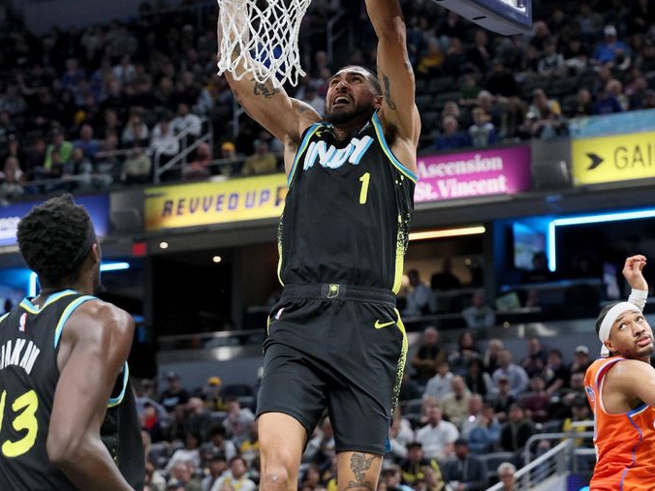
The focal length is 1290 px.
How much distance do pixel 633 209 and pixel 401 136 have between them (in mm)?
17732

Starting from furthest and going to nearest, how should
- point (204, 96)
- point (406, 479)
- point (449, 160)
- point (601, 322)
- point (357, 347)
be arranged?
1. point (204, 96)
2. point (449, 160)
3. point (406, 479)
4. point (601, 322)
5. point (357, 347)

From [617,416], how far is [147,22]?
23.0 metres

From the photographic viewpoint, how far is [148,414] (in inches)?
756

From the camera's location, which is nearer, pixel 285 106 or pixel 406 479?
pixel 285 106

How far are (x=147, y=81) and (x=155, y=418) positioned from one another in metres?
9.20

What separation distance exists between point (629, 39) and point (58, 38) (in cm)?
1338

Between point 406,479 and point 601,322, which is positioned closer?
point 601,322

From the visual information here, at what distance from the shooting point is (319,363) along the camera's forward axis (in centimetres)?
539

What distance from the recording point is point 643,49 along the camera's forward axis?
2080 centimetres

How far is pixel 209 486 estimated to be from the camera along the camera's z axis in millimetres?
16138

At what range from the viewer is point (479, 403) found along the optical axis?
53.3 feet

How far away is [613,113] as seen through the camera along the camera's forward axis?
19027 millimetres

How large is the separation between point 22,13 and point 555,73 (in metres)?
15.1

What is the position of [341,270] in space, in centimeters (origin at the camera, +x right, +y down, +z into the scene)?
(6, 11, 549)

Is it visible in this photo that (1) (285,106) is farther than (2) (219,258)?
No

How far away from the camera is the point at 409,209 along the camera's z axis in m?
5.80

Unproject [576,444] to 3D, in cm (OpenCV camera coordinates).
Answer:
(294, 235, 1530)

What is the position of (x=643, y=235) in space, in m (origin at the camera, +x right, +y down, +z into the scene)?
(6.00, -0.18, 24.59)

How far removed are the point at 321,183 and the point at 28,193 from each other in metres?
18.4

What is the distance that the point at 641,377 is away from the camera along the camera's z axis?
6517 millimetres

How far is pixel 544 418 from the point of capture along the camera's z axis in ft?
52.5

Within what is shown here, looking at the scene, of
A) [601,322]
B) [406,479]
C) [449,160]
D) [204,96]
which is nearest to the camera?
[601,322]
